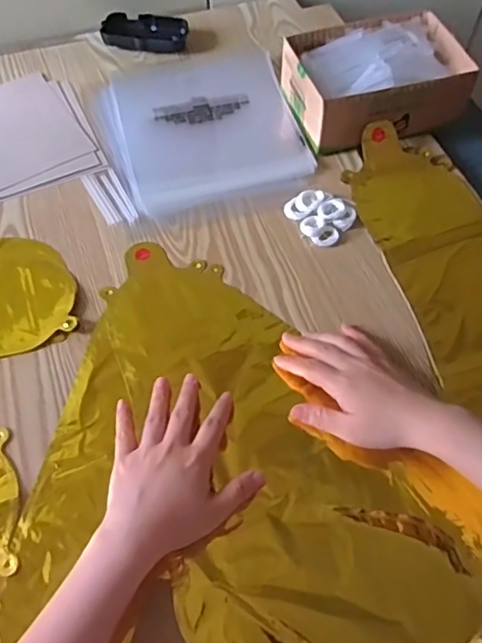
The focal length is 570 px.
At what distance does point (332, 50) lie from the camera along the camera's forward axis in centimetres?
66.6

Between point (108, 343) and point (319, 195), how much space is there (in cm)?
27.2

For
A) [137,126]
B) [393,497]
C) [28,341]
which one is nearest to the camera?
[393,497]

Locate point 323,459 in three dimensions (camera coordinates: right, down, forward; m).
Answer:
(0.069, 0.115, 0.475)

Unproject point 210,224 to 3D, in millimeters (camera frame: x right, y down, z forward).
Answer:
(-33, -104, 616)

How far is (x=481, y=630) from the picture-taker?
1.333 feet

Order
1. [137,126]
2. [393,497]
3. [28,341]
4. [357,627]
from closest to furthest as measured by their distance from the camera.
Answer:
[357,627], [393,497], [28,341], [137,126]

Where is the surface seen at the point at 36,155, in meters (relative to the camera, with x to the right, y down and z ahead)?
(-0.238, -0.193, 0.671)

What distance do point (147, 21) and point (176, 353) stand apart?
0.496 metres

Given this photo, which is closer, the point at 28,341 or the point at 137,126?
the point at 28,341

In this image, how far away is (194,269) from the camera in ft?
1.902

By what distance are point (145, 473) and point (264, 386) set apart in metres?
0.139

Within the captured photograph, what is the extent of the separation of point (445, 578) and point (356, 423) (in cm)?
13.1

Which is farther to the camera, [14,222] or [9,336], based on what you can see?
[14,222]

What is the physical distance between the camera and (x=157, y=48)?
0.761m

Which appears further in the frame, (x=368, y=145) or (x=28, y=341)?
(x=368, y=145)

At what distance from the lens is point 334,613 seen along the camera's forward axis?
16.27 inches

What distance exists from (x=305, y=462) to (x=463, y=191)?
0.359m

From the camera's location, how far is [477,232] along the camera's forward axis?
0.605 m

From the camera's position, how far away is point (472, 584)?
0.423m

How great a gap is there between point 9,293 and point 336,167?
0.379 meters

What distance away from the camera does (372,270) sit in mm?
580

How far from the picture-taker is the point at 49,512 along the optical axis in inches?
17.83
